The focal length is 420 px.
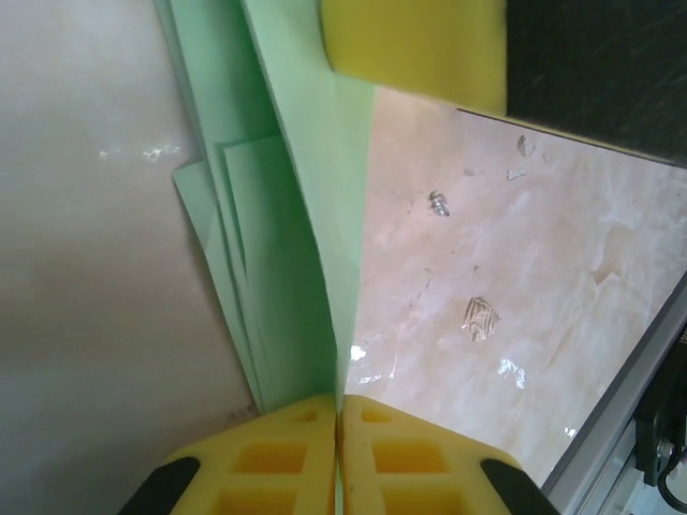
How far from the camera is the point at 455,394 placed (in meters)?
0.129

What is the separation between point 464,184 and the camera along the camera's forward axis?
11.7 cm

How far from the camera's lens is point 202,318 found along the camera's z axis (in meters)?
0.075

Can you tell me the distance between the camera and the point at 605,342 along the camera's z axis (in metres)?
0.209

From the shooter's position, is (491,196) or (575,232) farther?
(575,232)

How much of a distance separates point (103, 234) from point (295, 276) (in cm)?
3.5

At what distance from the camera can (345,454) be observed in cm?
6.6

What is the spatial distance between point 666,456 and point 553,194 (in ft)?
0.763

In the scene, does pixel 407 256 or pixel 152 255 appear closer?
pixel 152 255

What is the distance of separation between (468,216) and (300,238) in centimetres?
5.9

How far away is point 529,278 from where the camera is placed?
0.149 meters

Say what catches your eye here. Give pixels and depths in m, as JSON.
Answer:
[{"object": "paper", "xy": [284, 269], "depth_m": 0.082}]

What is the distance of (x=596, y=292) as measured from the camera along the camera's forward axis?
0.191m

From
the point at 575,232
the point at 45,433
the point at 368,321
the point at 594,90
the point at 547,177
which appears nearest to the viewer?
the point at 594,90

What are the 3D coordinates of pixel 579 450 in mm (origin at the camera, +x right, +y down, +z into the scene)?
(129, 101, 222)

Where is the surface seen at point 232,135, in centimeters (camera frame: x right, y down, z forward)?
(-1.8, -2.2, 7.2)

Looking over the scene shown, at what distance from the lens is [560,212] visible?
0.515ft

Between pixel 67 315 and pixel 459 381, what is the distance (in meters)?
0.107
